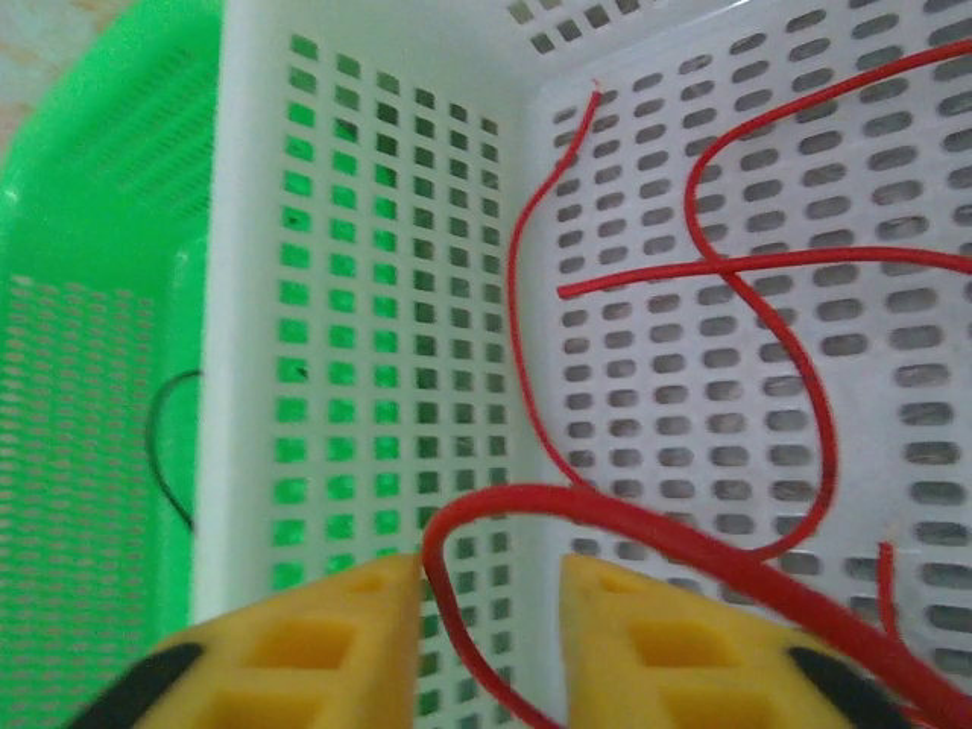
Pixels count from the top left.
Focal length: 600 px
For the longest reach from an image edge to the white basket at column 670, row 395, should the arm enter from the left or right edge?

Left.

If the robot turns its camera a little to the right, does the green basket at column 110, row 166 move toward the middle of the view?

No.

